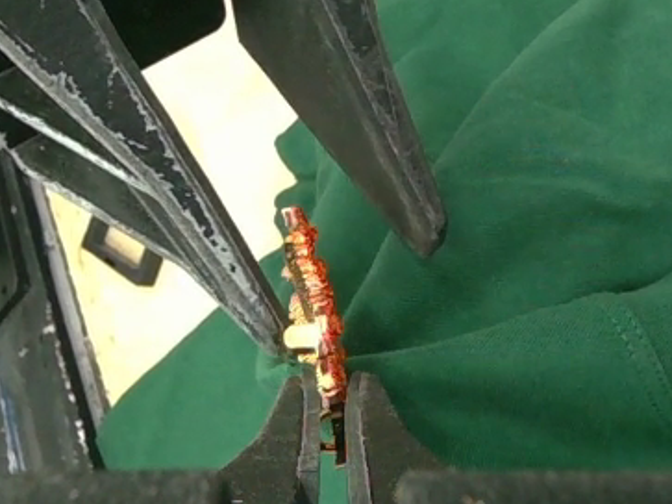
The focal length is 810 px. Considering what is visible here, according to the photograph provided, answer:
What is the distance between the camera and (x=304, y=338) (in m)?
0.14

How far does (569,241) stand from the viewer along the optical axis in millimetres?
189

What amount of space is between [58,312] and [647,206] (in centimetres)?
41.1

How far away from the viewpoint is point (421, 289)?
0.18 meters

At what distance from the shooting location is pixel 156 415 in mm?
423

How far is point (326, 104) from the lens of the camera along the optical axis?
0.16 metres

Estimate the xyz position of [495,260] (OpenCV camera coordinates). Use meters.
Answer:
(0.037, 0.002, 0.187)

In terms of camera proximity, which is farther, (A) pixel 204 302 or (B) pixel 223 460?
(A) pixel 204 302

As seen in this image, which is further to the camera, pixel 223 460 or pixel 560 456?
pixel 223 460

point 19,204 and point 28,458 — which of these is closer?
point 28,458

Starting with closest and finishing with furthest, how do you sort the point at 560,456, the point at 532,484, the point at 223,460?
the point at 532,484
the point at 560,456
the point at 223,460

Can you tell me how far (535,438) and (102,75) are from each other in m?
0.11

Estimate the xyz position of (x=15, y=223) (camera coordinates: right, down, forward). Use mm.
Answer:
(-221, -21, 557)

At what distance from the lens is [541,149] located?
196 millimetres

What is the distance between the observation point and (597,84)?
0.703 ft

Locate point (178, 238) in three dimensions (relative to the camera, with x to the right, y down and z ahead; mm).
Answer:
(-30, -3, 155)

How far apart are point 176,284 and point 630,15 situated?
0.28 m

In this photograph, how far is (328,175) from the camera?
227 millimetres

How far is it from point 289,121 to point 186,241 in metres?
0.25

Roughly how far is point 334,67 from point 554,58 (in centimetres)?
9.4

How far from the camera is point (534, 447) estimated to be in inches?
6.68

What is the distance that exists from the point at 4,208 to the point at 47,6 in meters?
0.48

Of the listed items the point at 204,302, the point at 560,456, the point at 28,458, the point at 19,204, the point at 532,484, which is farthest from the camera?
the point at 19,204
